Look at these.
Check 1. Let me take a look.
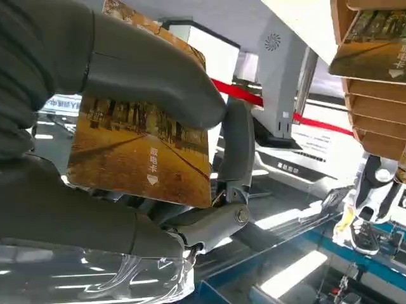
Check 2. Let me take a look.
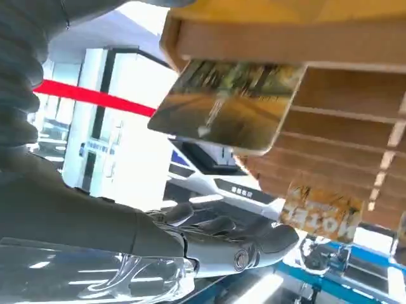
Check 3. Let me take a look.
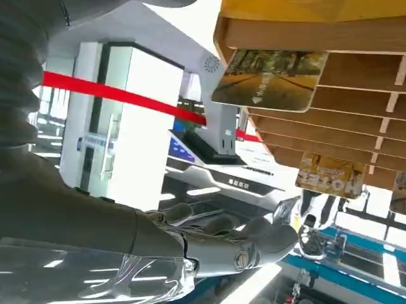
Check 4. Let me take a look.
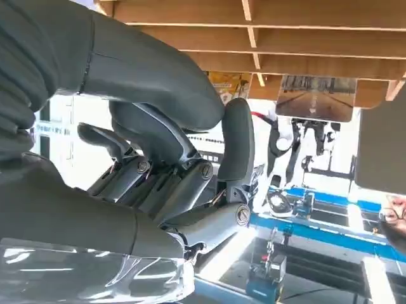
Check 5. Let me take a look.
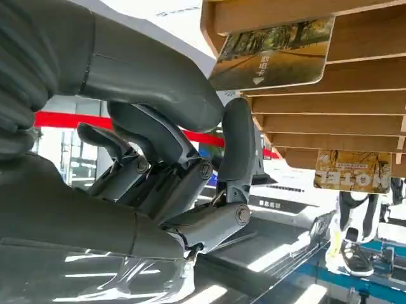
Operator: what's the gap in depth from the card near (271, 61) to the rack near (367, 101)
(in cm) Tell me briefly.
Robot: I'd say 5 centimetres.
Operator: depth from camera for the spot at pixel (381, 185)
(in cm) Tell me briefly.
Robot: 21 centimetres, roughly.
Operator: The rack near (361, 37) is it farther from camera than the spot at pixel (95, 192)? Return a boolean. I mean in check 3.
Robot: false
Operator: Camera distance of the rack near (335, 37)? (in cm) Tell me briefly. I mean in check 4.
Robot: Estimated at 18 centimetres.
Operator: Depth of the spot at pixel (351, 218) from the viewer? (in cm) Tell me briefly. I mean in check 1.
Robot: Around 194 centimetres.
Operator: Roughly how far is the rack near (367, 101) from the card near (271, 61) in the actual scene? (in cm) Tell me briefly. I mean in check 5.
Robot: My estimate is 9 centimetres.
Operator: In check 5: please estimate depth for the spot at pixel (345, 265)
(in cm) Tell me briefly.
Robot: I'd estimate 197 centimetres.
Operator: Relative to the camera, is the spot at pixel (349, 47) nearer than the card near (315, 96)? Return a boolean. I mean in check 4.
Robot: true
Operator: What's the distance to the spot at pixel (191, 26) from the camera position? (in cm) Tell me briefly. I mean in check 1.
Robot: 332 centimetres or so.
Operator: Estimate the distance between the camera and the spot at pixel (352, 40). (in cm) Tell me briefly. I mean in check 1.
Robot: Somewhere near 12 centimetres.
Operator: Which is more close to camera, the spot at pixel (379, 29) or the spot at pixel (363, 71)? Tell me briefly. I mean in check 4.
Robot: The spot at pixel (379, 29), it seems.
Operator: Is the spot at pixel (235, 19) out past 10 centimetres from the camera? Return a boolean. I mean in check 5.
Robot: true
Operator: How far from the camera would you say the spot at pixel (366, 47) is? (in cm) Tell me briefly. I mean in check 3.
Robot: It's roughly 13 centimetres from the lens.
